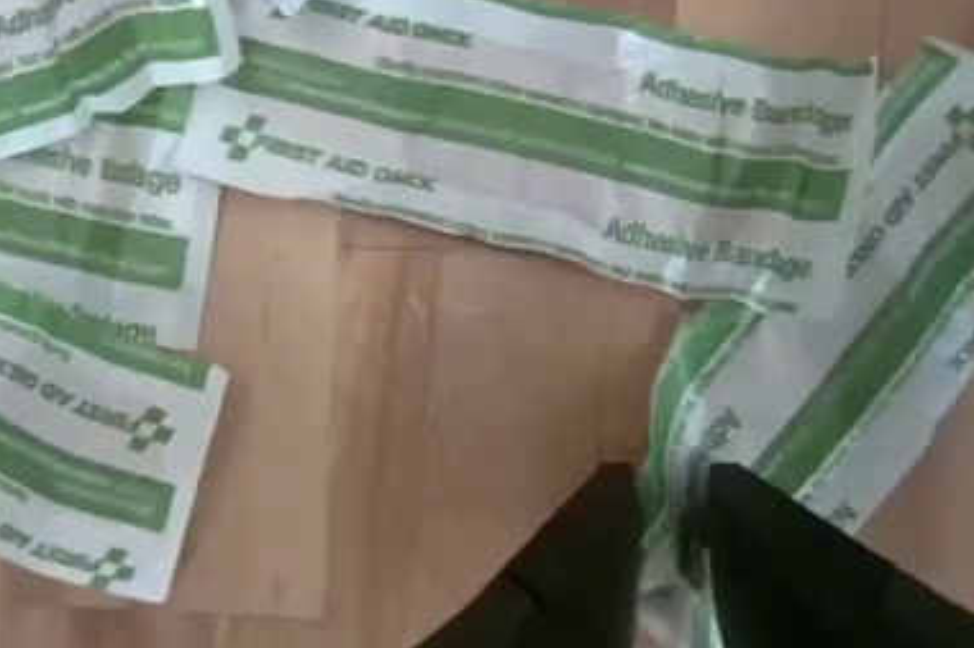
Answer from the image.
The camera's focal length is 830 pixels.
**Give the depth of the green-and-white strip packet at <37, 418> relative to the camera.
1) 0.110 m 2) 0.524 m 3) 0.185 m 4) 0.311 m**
1

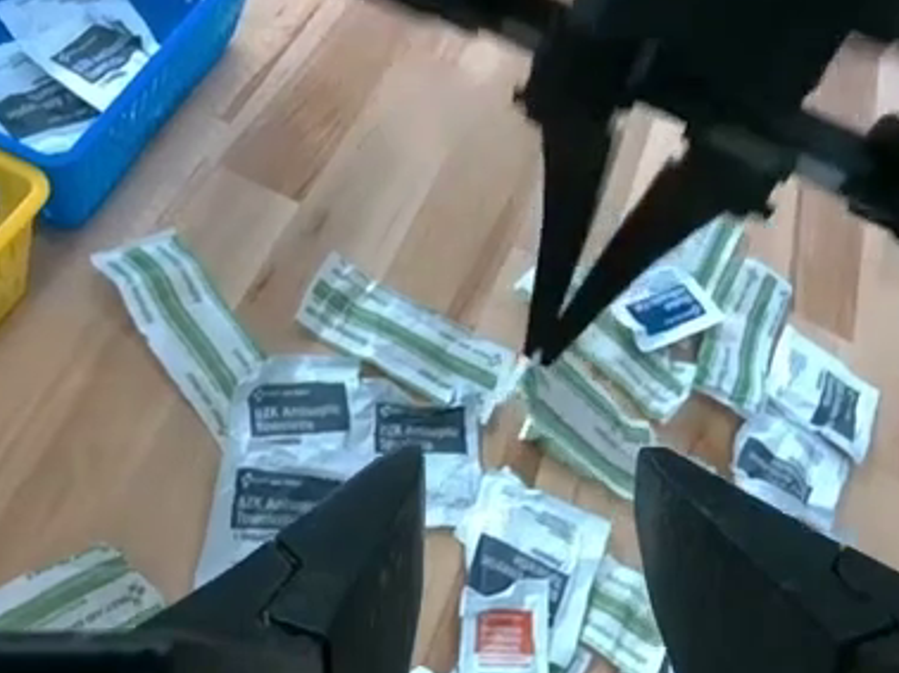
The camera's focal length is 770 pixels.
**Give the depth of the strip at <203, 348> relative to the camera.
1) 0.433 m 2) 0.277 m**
2

